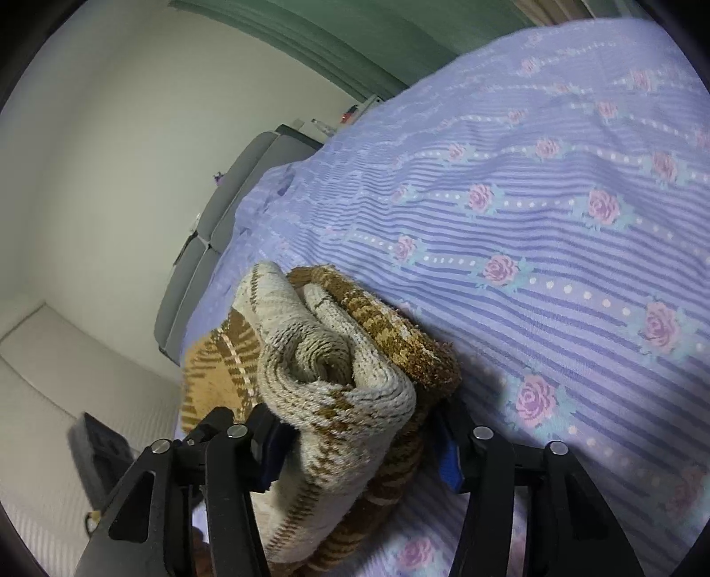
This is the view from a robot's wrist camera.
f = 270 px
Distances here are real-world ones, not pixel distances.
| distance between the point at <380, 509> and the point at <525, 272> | 126 millimeters. |
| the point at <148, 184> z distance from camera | 1454 millimeters. |
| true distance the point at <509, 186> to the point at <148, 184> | 2287 millimeters. |
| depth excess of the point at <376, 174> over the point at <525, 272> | 188 millimeters. |
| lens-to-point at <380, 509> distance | 93 millimeters. |
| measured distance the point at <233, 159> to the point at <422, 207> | 1982 millimeters. |
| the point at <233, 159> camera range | 1631 millimeters. |
